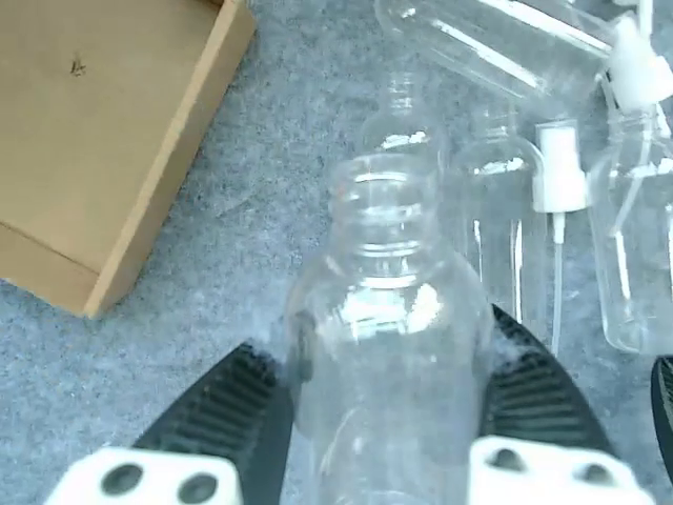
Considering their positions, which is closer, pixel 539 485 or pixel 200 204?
pixel 539 485

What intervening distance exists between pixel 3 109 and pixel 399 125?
19.3 centimetres

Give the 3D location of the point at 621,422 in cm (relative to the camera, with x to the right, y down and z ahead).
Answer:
(15.4, 9.2, 25.6)

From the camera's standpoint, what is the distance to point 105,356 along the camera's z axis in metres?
0.261

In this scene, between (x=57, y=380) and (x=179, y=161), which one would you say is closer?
(x=179, y=161)

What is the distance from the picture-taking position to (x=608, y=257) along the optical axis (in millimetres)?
237

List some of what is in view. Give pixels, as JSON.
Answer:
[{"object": "clear bottle", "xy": [384, 264]}]

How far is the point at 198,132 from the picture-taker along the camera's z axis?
215mm

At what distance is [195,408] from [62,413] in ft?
0.740

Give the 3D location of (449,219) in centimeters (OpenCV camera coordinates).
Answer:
(5.7, -1.6, 23.6)

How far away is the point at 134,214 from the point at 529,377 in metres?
0.166

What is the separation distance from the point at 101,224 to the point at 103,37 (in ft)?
0.292

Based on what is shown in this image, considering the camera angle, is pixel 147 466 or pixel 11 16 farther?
pixel 11 16

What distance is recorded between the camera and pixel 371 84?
0.223 metres

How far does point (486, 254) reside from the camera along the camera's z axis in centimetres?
23.9

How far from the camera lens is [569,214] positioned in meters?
0.233

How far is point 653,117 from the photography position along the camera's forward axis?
221 millimetres

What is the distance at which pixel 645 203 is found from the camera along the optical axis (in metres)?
0.230
